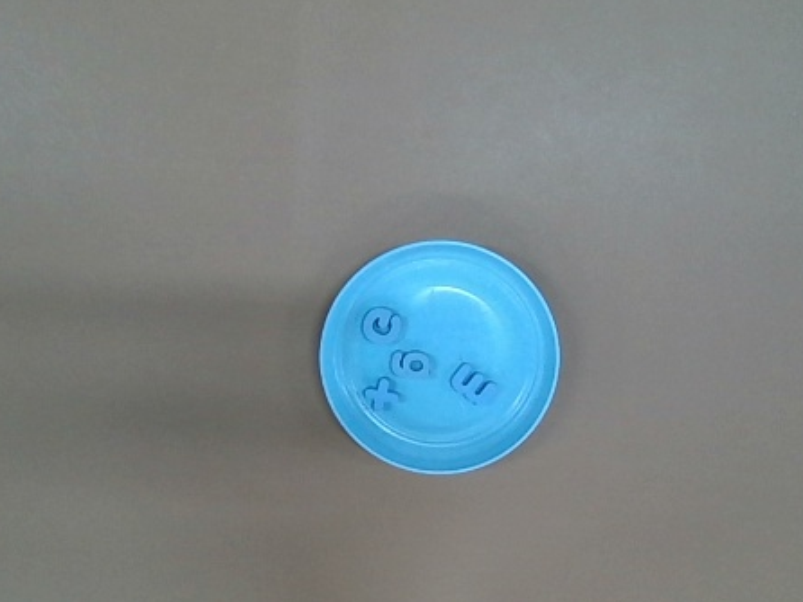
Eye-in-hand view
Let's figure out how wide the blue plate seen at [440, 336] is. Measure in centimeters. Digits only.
19.7
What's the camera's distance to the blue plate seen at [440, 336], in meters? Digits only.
0.593
